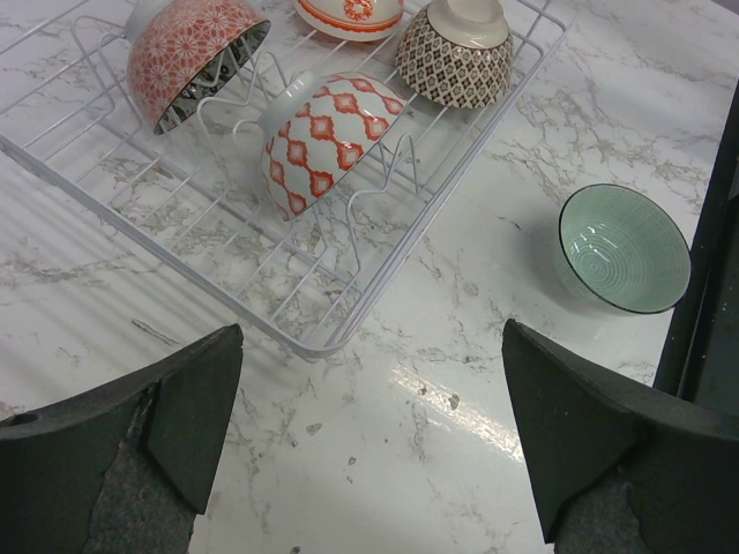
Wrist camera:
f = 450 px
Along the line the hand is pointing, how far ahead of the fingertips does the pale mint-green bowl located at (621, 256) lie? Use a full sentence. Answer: Depth-wise, along the approach, the pale mint-green bowl located at (621, 256) lies in front of the fingers by 7.1 inches.
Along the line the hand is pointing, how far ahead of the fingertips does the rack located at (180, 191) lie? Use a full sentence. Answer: Depth-wise, along the approach, the rack located at (180, 191) lies in front of the fingers by 8.1 inches.
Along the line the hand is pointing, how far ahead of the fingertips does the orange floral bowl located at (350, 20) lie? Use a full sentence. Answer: Depth-wise, along the approach, the orange floral bowl located at (350, 20) lies in front of the fingers by 14.7 inches.
